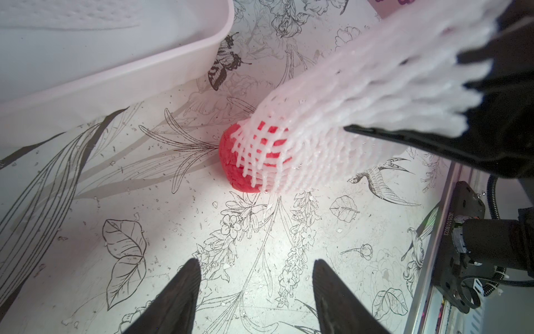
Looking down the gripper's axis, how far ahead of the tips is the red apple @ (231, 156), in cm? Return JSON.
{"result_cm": 7.9}

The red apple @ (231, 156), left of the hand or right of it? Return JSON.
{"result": "left"}

